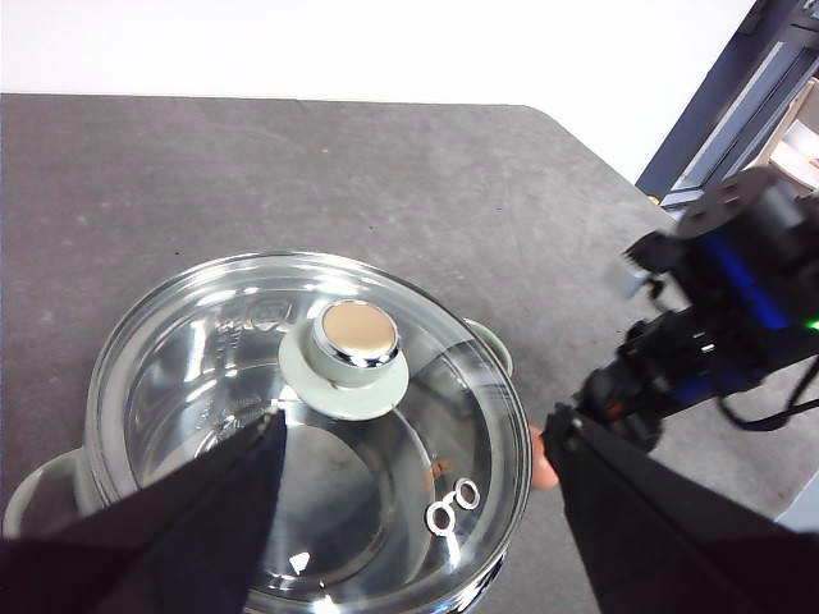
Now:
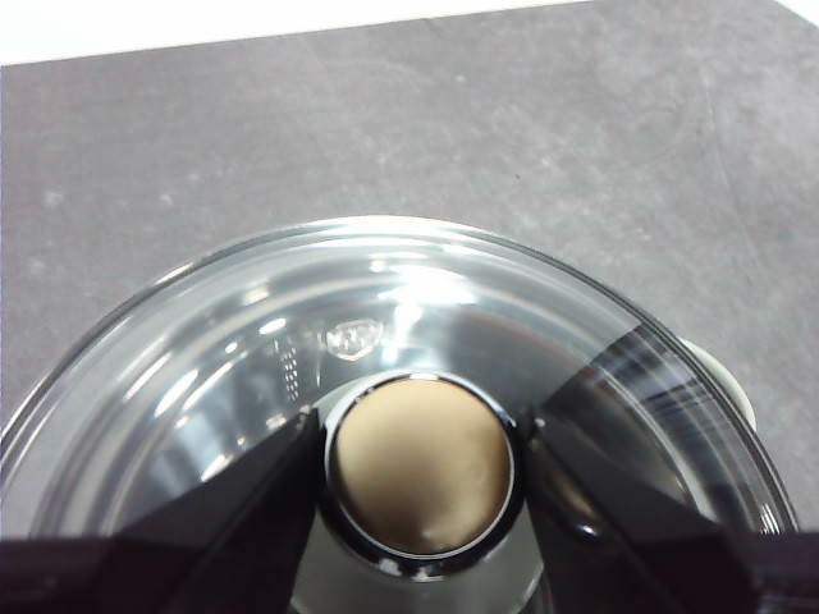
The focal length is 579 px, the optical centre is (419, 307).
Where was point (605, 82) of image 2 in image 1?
[435, 166]
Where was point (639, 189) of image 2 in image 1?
[457, 244]
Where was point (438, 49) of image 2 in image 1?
[308, 125]
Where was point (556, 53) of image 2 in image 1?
[398, 140]
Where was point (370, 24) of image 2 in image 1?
[251, 99]
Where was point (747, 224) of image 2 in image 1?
[528, 273]
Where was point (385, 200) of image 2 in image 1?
[269, 236]
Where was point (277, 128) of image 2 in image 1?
[175, 172]
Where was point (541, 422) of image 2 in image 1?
on the gripper
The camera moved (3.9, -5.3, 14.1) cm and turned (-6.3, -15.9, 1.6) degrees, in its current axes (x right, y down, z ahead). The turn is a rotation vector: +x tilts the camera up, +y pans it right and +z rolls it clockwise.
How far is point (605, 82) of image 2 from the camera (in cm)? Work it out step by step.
Same point in image 1: (435, 166)
Lens distortion: small
With the camera's turn undone = (435, 166) rotated by (6.3, 15.9, -1.6) degrees = (600, 85)
Shift in x = 600 - 605 = -5 px, too small to triangulate
Estimated depth ~ 63.2 cm
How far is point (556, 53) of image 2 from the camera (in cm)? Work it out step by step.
Same point in image 1: (398, 140)
Lens distortion: small
With the camera's turn undone = (398, 140) rotated by (6.3, 15.9, -1.6) degrees = (558, 61)
Shift in y = 61 - 53 = 8 px, too small to triangulate
Estimated depth ~ 66.2 cm
